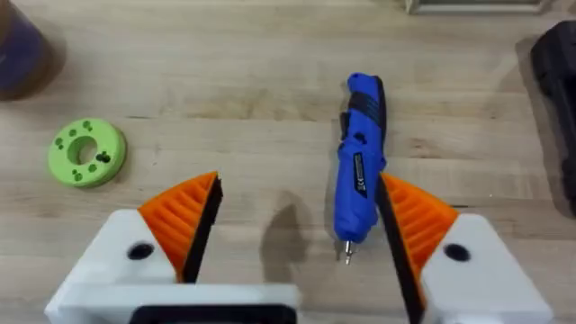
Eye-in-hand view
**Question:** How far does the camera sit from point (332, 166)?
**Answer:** around 40.7 centimeters

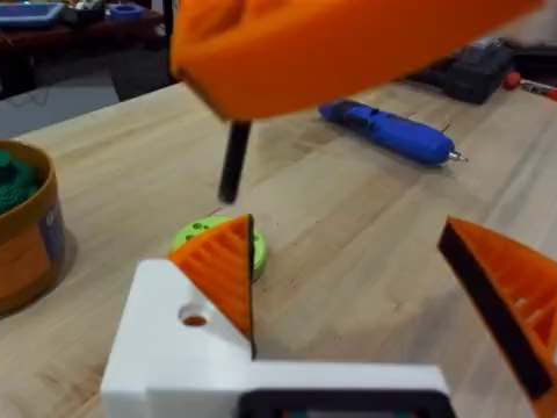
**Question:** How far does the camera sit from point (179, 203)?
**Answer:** around 47.6 centimeters

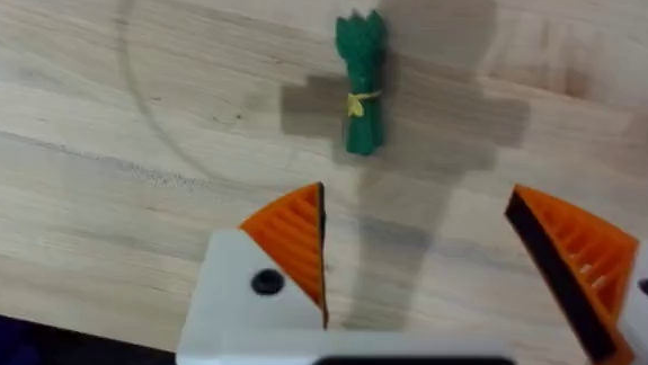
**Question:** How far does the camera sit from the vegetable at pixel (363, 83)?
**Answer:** around 29.4 centimeters

